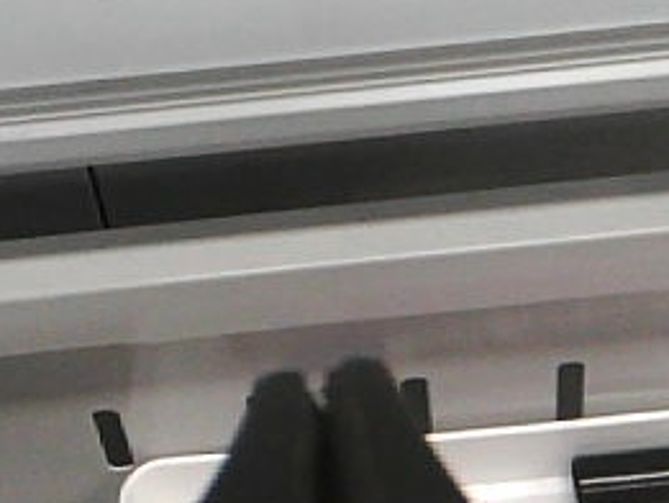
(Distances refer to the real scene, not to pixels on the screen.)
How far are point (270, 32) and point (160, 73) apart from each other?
0.02 m

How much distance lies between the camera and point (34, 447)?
0.34 metres

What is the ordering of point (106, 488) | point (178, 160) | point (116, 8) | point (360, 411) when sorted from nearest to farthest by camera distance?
point (360, 411)
point (116, 8)
point (178, 160)
point (106, 488)

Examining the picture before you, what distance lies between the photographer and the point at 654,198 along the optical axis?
285mm

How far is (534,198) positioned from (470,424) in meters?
0.08

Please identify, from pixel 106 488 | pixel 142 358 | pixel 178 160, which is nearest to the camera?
pixel 178 160

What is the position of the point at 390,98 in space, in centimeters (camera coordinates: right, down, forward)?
(1.1, -3.0, 24.9)

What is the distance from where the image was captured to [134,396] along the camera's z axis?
0.33 meters

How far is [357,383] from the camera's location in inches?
4.34

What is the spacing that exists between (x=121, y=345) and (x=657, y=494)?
0.470 feet

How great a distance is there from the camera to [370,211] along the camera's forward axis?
11.40 inches

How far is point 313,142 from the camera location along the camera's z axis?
25.5cm

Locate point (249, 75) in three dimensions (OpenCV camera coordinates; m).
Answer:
(-0.017, -0.035, 0.249)

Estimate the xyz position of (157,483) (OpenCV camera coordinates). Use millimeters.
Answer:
(-47, 61, 339)

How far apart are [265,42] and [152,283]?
0.225ft

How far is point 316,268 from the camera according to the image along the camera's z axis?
0.28 m

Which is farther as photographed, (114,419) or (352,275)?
(114,419)

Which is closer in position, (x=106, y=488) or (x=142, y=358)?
(x=142, y=358)

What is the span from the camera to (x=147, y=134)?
251 millimetres

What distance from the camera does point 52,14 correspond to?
0.782ft

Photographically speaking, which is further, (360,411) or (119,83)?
(119,83)

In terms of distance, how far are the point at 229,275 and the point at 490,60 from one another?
0.08m

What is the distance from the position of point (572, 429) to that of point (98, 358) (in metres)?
0.13
